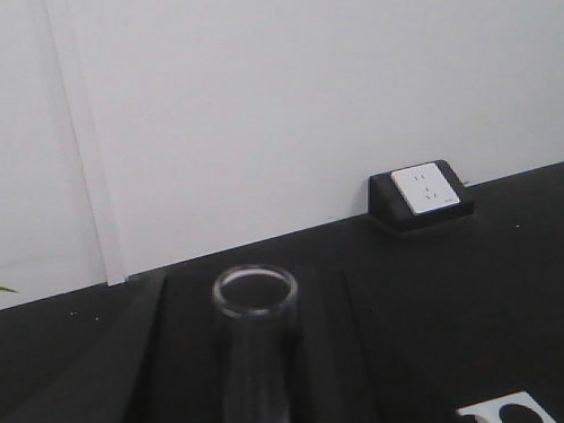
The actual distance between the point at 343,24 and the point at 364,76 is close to nine centimetres.
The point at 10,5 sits sixty-two centimetres from the camera.
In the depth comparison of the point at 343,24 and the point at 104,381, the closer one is the point at 104,381.
